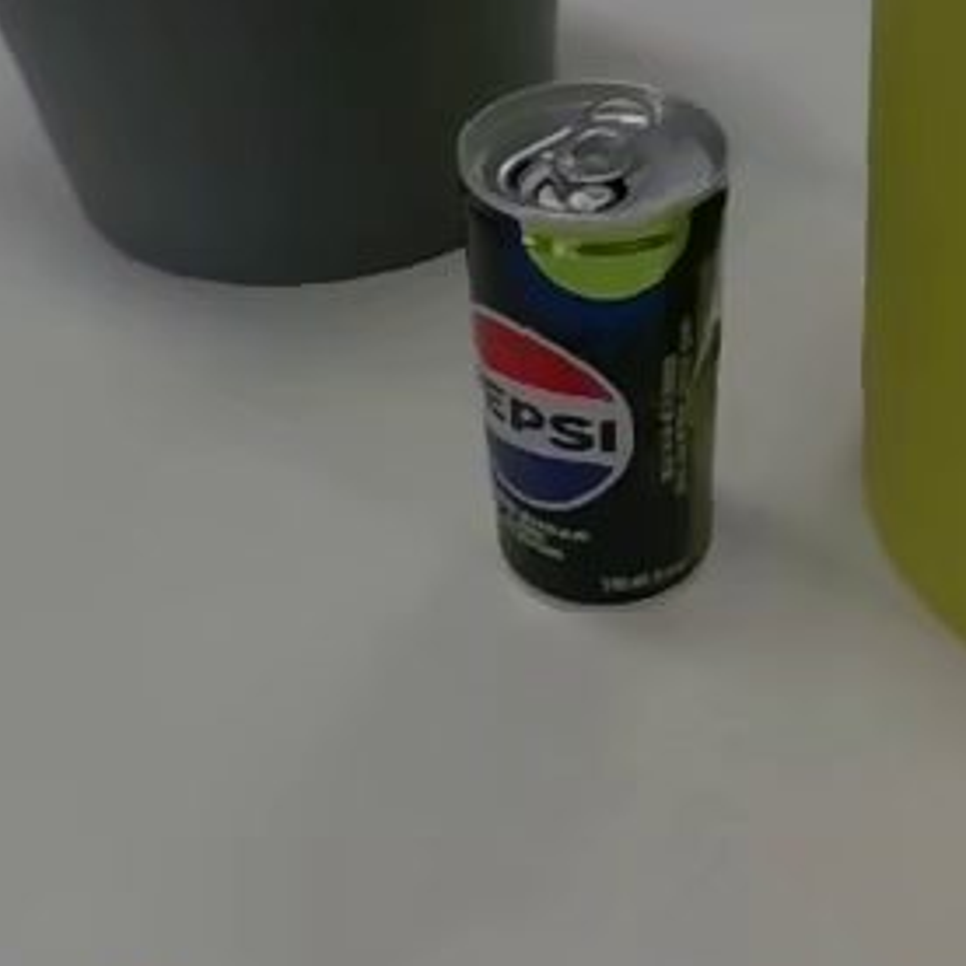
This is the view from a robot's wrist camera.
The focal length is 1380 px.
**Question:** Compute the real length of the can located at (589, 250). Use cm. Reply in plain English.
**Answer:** Lengthwise, the can located at (589, 250) comes in at around 11.1 cm.

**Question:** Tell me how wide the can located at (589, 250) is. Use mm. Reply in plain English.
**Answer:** The can located at (589, 250) measures 49 mm across.

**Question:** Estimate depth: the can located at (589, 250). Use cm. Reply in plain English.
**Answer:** Seen from the camera, the can located at (589, 250) lies at a depth of 24.8 cm.

